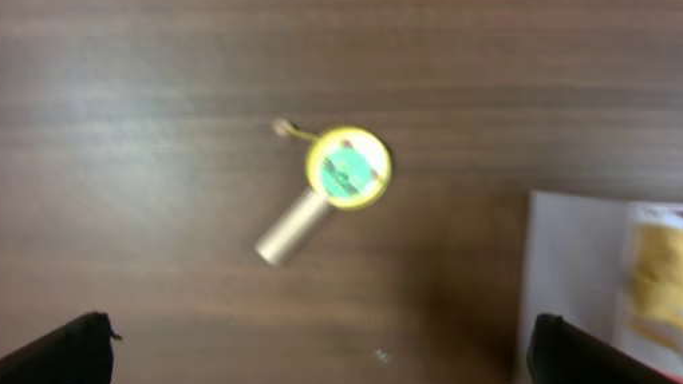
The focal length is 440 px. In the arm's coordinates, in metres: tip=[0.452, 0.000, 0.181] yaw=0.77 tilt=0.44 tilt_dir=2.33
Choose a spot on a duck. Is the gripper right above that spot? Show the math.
Duck: pixel (671, 280)
Spot straight below the gripper: (321, 229)
Error right in the image ≈ 0.156 m
Error up in the image ≈ -0.009 m
Image right, in the arm's axes = (cos(yaw), sin(yaw)) = (cos(0.77), sin(0.77)) = (0.718, 0.696)
Image up, in the arm's axes = (-sin(yaw), cos(yaw)) = (-0.696, 0.718)
Move = error right · image right + error up · image up = 0.156 · (0.718, 0.696) + (-0.009) · (-0.696, 0.718) = (0.118, 0.102) m
Target = tip + move = (0.452, 0.000) + (0.118, 0.102) = (0.570, 0.102) m
Length of the move = √(0.118² + 0.102²) = 0.156 m
Lined up (within 0.02 m)? 0.156 ≥ 0.02, so no
